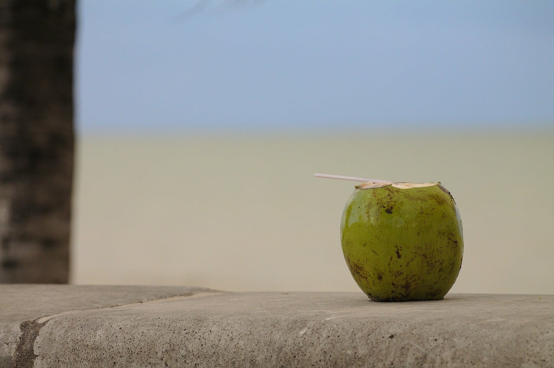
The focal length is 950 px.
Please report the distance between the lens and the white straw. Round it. 1.3 m
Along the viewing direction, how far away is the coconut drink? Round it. 1.2 m
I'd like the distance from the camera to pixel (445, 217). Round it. 1.3 m
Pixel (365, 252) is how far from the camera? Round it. 1.3 m
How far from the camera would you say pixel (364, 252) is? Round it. 1.3 m
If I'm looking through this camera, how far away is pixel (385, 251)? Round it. 1.3 m
